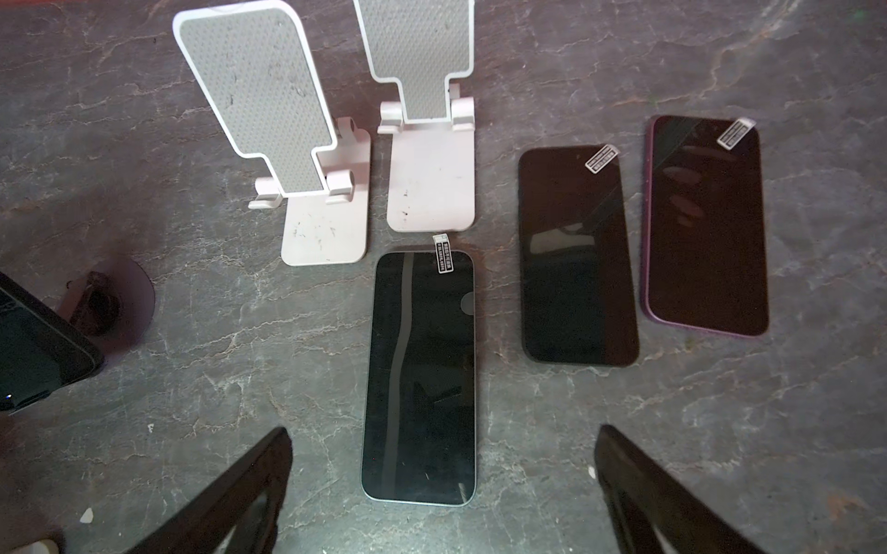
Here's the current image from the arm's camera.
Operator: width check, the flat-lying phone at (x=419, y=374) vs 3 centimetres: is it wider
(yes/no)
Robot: Yes.
